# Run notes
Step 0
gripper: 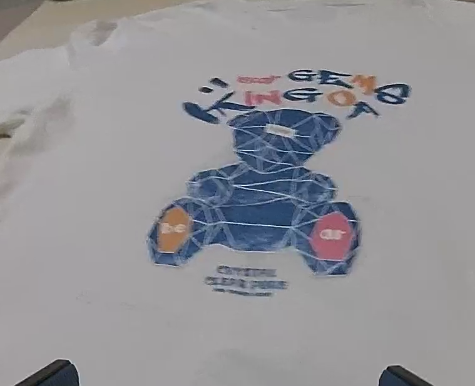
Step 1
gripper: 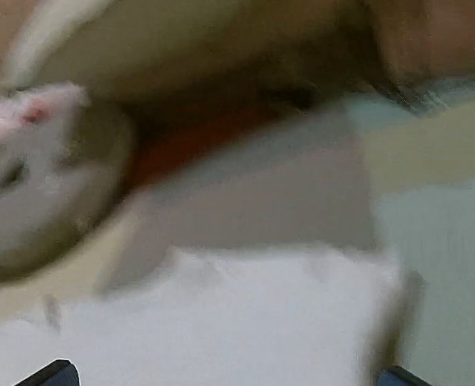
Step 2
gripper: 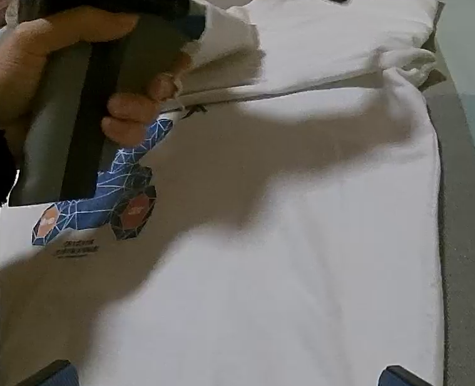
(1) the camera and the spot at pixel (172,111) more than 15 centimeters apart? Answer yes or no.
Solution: yes
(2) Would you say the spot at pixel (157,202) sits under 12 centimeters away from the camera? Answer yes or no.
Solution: no
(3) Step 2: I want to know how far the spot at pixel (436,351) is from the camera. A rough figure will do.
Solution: 16 centimeters
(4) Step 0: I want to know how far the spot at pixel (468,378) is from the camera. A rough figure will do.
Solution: 16 centimeters
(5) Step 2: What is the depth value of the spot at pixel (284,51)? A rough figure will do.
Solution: 35 centimeters
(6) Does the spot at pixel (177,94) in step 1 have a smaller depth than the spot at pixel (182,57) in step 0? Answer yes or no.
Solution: no
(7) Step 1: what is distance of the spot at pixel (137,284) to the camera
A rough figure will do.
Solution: 37 centimeters
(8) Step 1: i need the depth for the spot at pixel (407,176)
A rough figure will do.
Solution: 34 centimeters
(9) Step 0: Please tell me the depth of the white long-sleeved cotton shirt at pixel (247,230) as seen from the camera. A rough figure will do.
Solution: 23 centimeters
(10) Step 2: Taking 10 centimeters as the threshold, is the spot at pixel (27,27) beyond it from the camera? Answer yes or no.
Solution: yes
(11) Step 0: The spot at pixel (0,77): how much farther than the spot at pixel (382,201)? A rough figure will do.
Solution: 18 centimeters
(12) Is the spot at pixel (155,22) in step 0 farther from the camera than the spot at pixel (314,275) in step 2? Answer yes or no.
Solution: yes
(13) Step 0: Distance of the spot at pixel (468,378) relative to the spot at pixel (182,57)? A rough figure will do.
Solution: 31 centimeters
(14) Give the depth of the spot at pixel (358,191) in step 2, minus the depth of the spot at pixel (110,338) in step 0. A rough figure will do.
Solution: 4 centimeters
